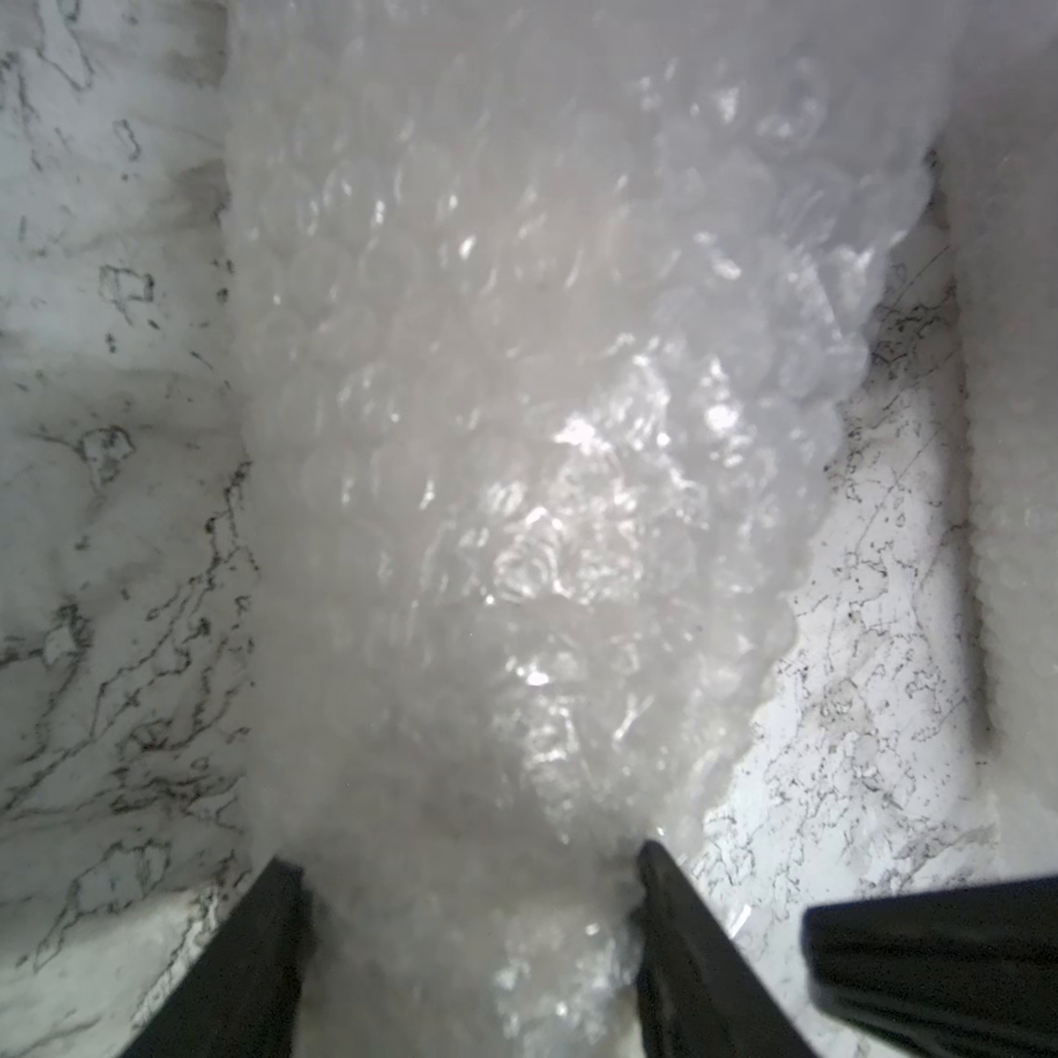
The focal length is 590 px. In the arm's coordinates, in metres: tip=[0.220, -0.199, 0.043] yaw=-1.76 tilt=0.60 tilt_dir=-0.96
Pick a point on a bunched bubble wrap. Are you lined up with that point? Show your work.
Bunched bubble wrap: pixel (504, 458)
Going straight down, the gripper lands at: (380, 782)
Gap right in the image ~ -0.005 m, after correcting for the viewing angle (in raw pixels, the point is right of the landing spot)
Gap up in the image ~ 0.060 m
Image right, in the arm's axes = (cos(yaw), sin(yaw)) = (cos(-1.76), sin(-1.76)) = (-0.188, -0.982)
Image up, in the arm's axes = (-sin(yaw), cos(yaw)) = (0.982, -0.188)
Move = gap right * image right + gap up * image up = -0.005 * (-0.188, -0.982) + 0.060 * (0.982, -0.188) = (0.060, -0.006) m
Goal = tip + move = (0.220, -0.199) + (0.060, -0.006) = (0.280, -0.205) m
Length of the move = sqrt(0.060**2 + (-0.006)**2) = 0.060 m
Lined up (within 0.02 m)? 0.060 >= 0.02, so no
